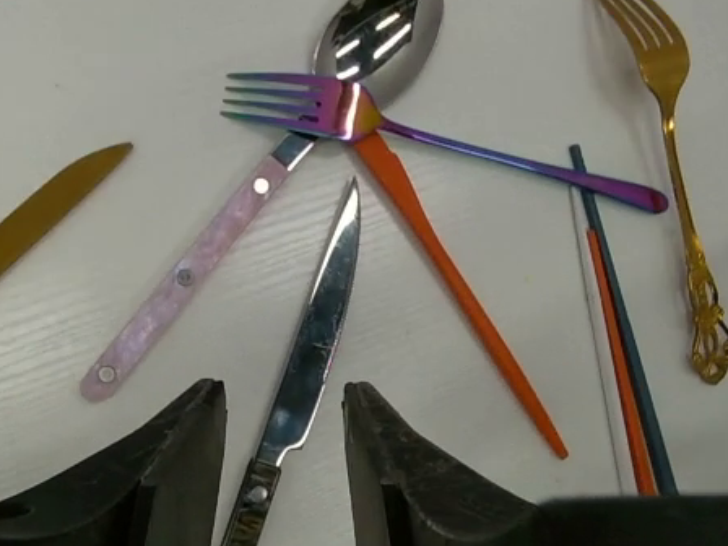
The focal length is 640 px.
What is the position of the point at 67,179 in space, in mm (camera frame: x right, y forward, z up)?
(-109, 228, 35)

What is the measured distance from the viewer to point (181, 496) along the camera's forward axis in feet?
0.328

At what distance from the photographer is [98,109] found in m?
0.235

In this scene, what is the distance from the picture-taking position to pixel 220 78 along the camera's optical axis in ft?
0.826

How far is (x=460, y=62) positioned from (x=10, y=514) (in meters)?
0.262

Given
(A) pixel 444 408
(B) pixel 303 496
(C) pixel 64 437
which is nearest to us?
(C) pixel 64 437

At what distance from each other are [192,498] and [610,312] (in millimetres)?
237

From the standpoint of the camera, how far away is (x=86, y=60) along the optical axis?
0.236m

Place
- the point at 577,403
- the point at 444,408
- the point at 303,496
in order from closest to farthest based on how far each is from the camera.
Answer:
the point at 303,496 → the point at 444,408 → the point at 577,403

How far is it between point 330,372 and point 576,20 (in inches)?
7.76

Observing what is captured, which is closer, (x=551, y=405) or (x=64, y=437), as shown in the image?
(x=64, y=437)

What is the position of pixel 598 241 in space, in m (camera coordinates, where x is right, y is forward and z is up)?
(0.105, 0.298, 0.014)

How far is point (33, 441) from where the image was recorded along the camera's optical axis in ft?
0.709

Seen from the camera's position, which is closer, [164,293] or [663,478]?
[164,293]

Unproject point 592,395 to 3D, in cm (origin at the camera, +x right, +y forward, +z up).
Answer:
(10.3, 29.3, -5.6)

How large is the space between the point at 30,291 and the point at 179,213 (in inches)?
2.43

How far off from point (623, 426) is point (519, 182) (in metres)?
0.121

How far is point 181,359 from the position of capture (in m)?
0.236

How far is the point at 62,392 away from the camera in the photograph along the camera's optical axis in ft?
0.725

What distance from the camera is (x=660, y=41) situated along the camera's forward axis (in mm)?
293

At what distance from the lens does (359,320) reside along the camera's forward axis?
10.26 inches

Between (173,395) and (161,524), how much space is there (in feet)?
0.503
